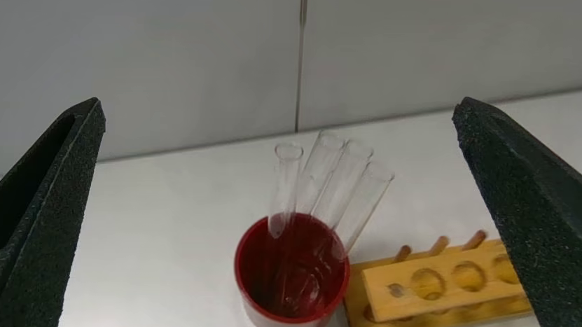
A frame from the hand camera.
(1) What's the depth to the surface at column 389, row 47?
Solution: 16.6 inches.
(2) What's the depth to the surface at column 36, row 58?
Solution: 13.7 inches.
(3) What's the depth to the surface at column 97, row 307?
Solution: 16.0 inches.
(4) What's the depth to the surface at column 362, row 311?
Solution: 15.6 inches.
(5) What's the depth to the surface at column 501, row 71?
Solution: 19.3 inches.
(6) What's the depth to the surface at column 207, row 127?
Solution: 18.6 inches.
